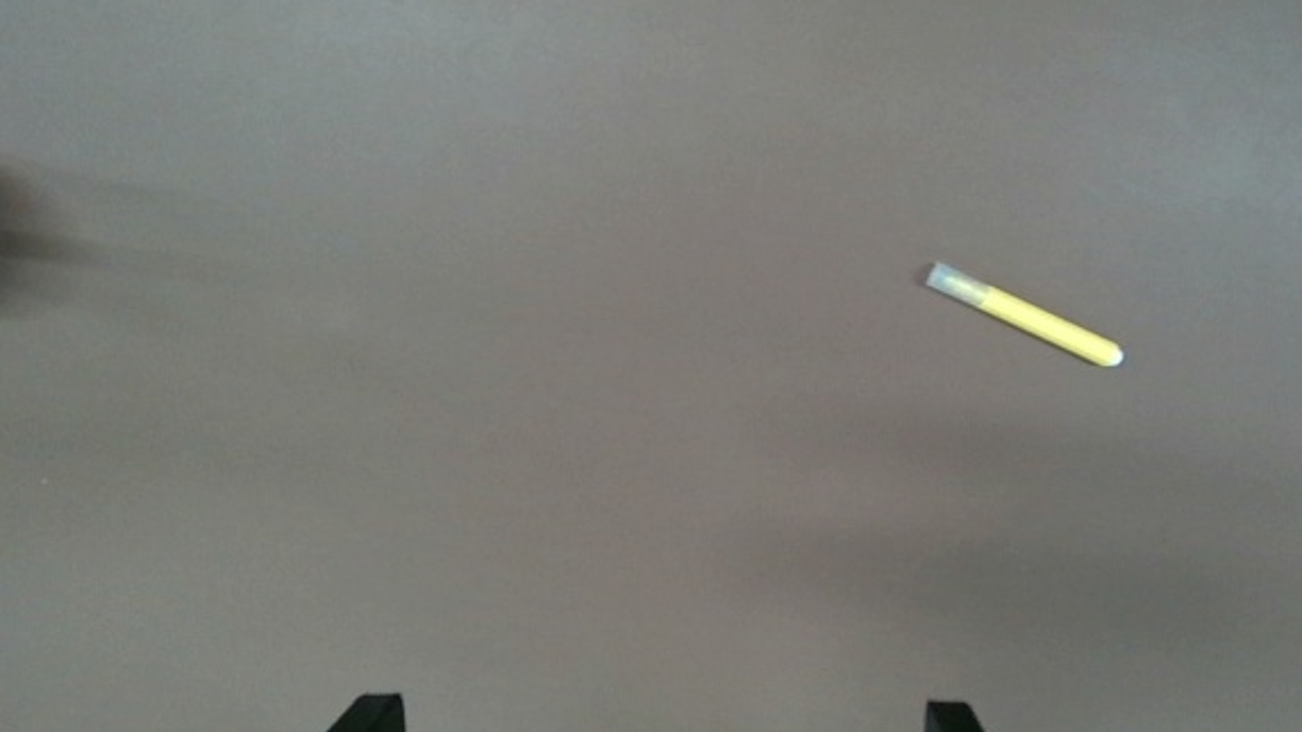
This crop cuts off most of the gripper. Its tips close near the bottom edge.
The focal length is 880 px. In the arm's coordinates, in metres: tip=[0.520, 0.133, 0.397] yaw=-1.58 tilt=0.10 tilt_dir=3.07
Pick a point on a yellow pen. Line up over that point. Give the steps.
Yellow pen: at (941, 280)
Spot straight below the gripper: (712, 355)
Gap right in the picture ~ 0.143 m
Gap up in the picture ~ 0.045 m
Picture right, in the arm's axes = (cos(yaw), sin(yaw)) = (cos(-1.58), sin(-1.58)) = (-0.009, -1.000)
Picture up, in the arm's axes = (-sin(yaw), cos(yaw)) = (1.000, -0.009)
Move = gap right * picture right + gap up * picture up = 0.143 * (-0.009, -1.000) + 0.045 * (1.000, -0.009) = (0.044, -0.143) m
Target = tip + move = (0.520, 0.133) + (0.044, -0.143) = (0.564, -0.010) m
Distance to move = sqrt(0.044**2 + (-0.143)**2) = 0.150 m
Lined up already (within 0.02 m)? 0.150 >= 0.02, so no
